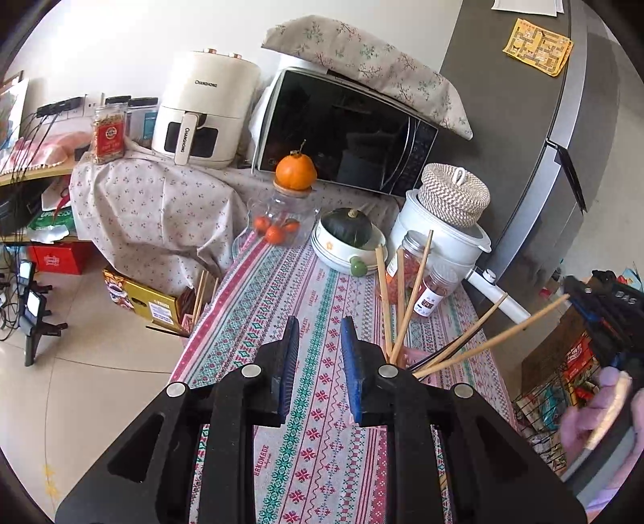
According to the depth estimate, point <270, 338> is 350 millimetres from the camera.
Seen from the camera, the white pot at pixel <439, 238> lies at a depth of 462 millimetres.
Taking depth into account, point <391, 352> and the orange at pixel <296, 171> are 358 millimetres apart.
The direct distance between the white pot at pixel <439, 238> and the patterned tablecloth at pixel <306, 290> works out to 284 millimetres.
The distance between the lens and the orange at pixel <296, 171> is 450 millimetres.
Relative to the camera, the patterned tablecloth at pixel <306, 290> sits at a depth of 452 millimetres.
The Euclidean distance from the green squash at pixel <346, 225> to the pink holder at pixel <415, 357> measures 300 millimetres.
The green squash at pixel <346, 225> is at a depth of 498 millimetres.
